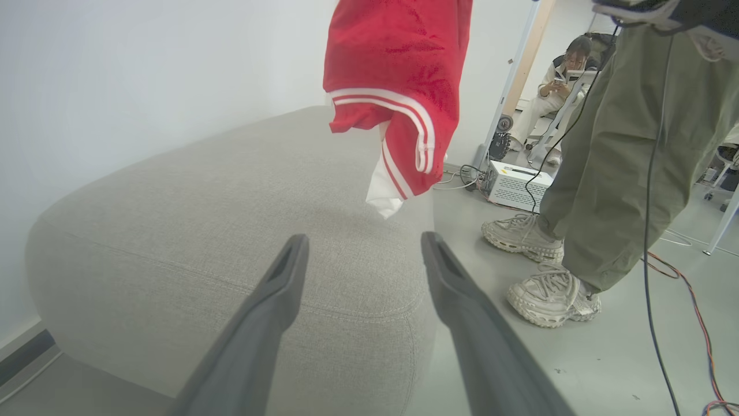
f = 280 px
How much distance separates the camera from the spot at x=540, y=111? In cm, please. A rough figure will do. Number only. 243
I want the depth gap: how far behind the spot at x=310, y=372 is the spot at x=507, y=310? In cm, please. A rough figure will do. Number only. 50
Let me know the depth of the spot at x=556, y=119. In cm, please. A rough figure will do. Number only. 221
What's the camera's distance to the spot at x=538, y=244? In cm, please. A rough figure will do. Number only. 102
